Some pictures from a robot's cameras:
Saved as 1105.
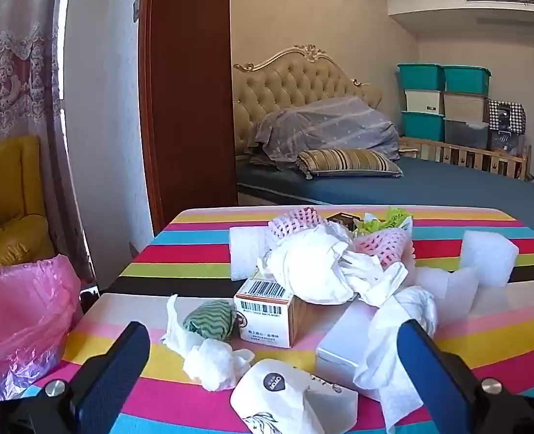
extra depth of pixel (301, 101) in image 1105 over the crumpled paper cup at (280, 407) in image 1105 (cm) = 215.8
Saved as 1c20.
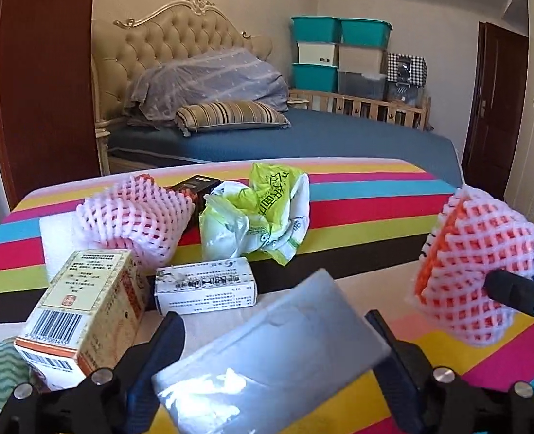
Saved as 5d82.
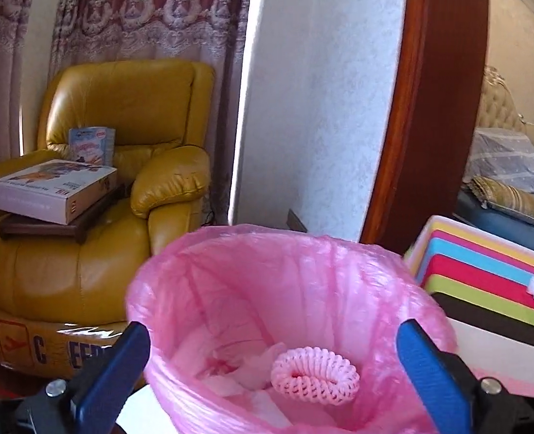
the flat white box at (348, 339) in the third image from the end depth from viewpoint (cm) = 21.8
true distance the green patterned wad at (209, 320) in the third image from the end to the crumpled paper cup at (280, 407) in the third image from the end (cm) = 10.9
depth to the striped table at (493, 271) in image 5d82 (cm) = 35.1
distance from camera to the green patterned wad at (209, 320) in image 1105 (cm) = 24.7
